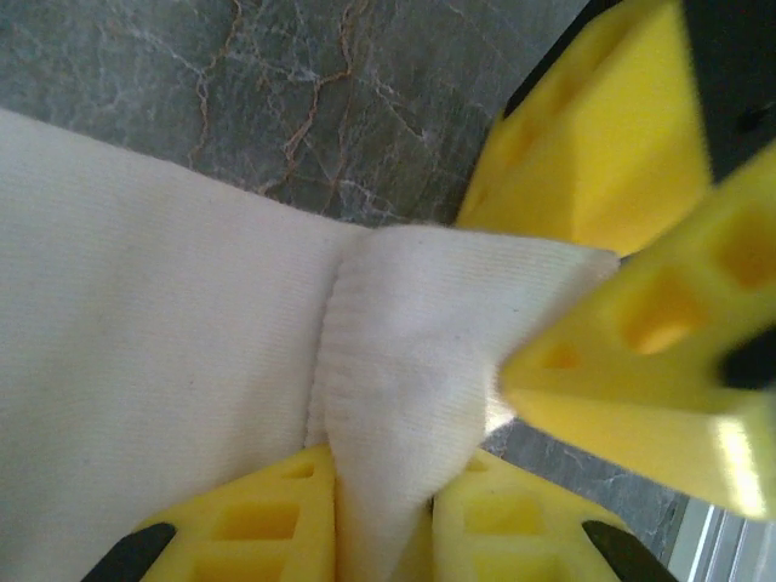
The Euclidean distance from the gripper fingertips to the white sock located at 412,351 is 3.2 centimetres.
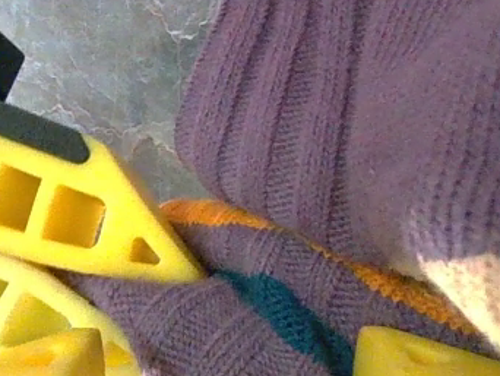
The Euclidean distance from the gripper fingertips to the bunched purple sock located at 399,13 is 6.2 centimetres.
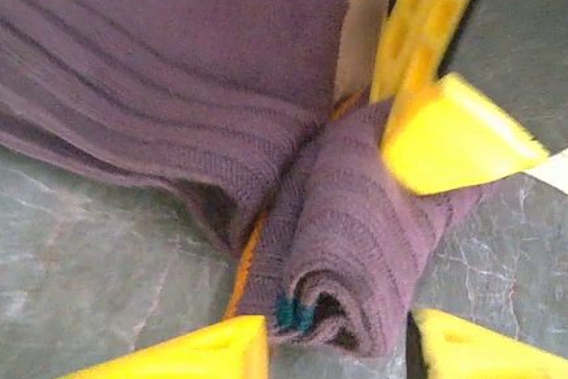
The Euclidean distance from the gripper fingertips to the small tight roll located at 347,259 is 1.8 centimetres.
